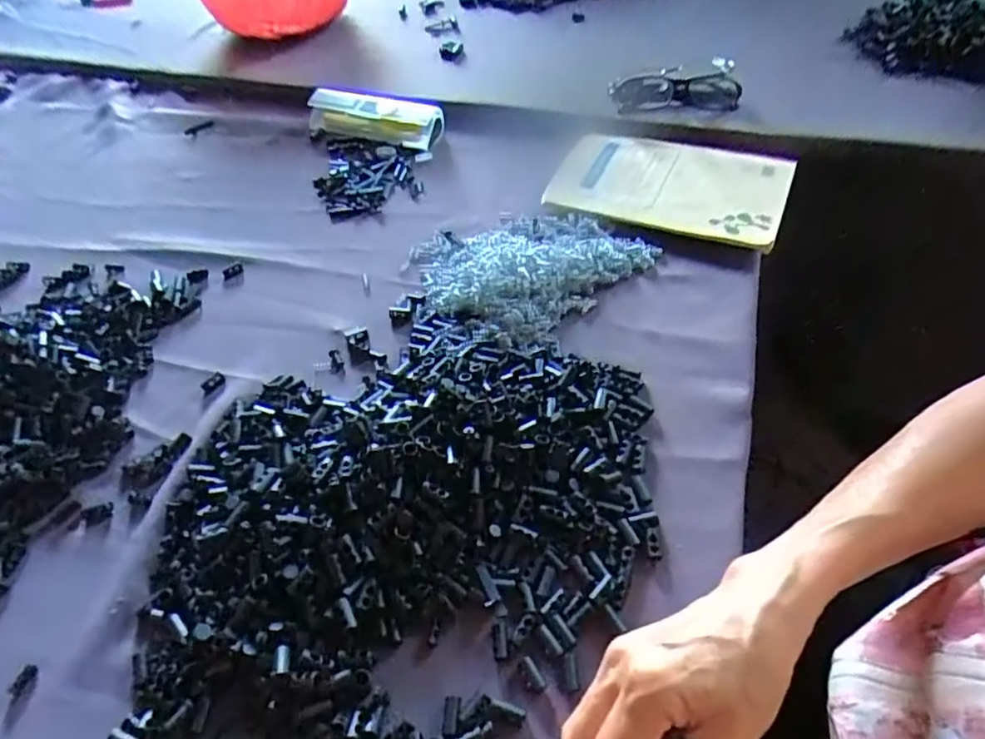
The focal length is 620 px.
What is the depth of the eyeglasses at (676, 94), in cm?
64.5
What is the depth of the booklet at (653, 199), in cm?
57.7
